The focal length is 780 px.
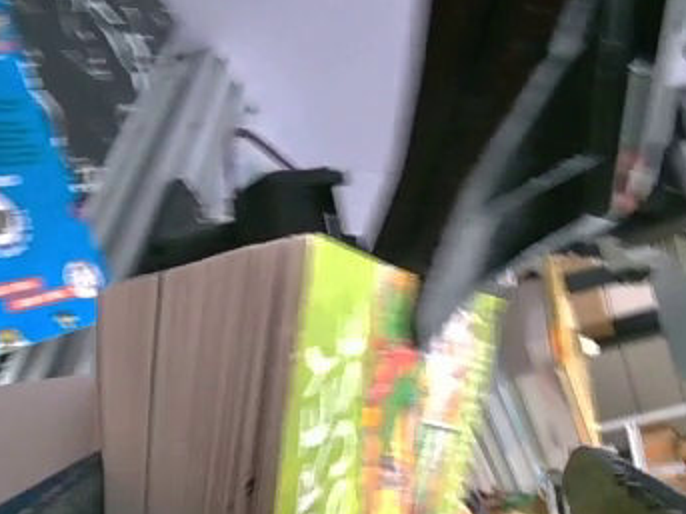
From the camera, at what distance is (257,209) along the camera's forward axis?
0.52 m

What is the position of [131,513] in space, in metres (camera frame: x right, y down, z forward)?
(-0.035, 0.042, 0.124)

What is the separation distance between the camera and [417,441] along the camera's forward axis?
0.20 m

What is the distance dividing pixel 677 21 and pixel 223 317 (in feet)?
0.54

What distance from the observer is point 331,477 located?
13.8 centimetres

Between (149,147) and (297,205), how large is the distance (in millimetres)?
183

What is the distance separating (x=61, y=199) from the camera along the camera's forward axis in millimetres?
472

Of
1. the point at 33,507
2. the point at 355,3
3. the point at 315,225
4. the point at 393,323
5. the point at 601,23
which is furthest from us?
the point at 355,3

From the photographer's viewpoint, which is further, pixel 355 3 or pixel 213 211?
pixel 355 3

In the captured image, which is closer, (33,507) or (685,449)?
(33,507)

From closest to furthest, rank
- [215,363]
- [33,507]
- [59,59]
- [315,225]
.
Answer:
[33,507] → [215,363] → [315,225] → [59,59]

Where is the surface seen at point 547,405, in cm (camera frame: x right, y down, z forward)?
(21.9, 15.9, 82.0)

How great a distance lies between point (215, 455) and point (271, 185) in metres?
0.40

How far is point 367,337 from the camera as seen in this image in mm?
156

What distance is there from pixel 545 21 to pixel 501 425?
2.256ft

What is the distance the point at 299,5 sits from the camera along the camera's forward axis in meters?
0.77

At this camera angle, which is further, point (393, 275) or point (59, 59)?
point (59, 59)

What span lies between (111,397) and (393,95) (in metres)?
0.74

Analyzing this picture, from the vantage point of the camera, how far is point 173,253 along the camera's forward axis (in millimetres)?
579

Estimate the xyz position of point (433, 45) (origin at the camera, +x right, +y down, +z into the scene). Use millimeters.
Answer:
(24, -57, 218)

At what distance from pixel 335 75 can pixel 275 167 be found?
0.12 m

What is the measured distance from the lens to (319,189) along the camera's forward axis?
0.52 meters

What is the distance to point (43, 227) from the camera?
45.2 cm
